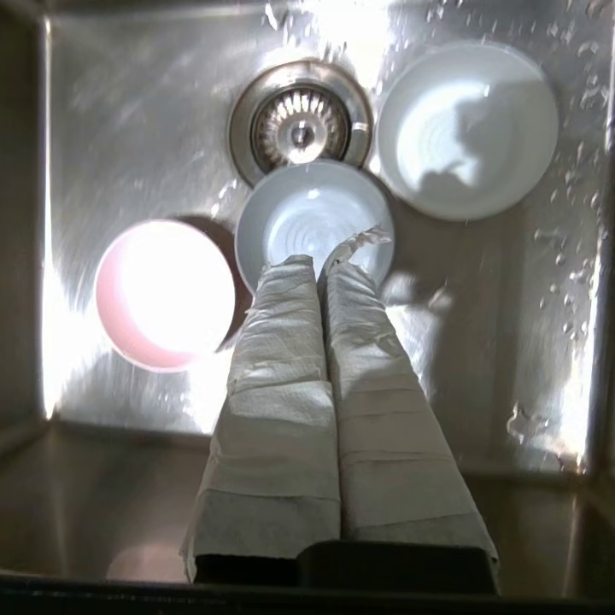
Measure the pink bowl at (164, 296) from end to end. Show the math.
True size ≈ 12.8 cm
Endpoints: (164, 219), (164, 371)
Size in the image = 371 - 219 = 152 px
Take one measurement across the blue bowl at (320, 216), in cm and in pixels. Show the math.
True size ≈ 12.1 cm
Endpoints: (234, 237), (386, 201)
Size in the image = √((386 - 234)² + (237 - 201)²) = 156 px
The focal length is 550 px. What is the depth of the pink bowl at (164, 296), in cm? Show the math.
Depth = focal length × true size / size in the image = 550 × 12.8 / 152 = 46.3 cm
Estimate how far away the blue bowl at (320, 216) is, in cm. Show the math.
Depth = focal length × true size / size in the image = 550 × 12.1 / 156 = 42.7 cm
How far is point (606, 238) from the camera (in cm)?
40.3
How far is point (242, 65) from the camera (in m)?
0.458
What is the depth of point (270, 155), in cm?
46.0
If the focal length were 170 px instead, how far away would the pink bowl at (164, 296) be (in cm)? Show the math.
Depth = focal length × true size / size in the image = 170 × 12.8 / 152 = 14.3 cm
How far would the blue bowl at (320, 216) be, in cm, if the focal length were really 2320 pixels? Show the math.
Depth = focal length × true size / size in the image = 2320 × 12.1 / 156 = 179.9 cm
